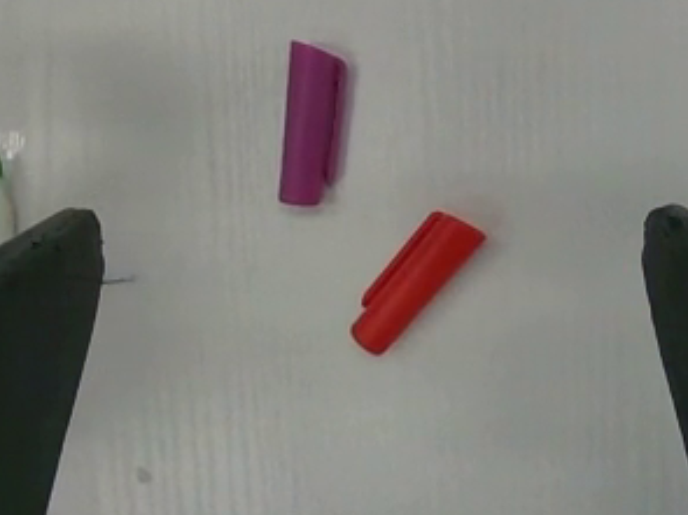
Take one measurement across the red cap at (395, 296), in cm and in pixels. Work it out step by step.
Physical size ~ 4.0 cm
Endpoints: (357, 338), (462, 222)
Apparent size = sqrt((462 - 357)**2 + (338 - 222)**2) = 156 px
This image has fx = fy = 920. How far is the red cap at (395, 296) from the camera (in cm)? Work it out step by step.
Distance = focal length * physical size / apparent size = 920 * 4.0 / 156 = 23.6 cm
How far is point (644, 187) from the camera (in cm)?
22.1
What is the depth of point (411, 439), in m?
0.23
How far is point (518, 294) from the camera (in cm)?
22.8
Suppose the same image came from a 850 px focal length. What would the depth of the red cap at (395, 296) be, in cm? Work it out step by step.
Distance = focal length * physical size / apparent size = 850 * 4.0 / 156 = 21.8 cm
